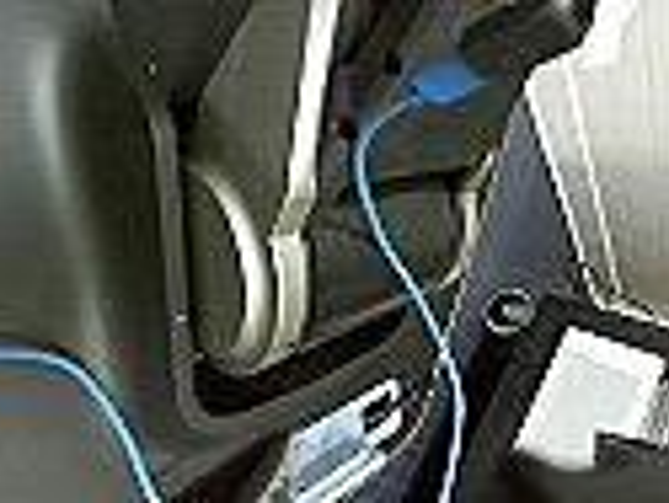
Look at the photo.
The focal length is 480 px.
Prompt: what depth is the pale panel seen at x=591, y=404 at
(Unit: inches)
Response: 41.2 in

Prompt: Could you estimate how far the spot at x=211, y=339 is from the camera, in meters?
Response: 0.248 m

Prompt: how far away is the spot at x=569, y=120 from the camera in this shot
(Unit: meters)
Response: 1.194 m

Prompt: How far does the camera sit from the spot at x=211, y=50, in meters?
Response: 0.306 m

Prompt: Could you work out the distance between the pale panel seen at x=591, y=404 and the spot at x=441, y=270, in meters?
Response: 0.957 m

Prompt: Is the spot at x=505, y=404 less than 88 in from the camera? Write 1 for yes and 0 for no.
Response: 1

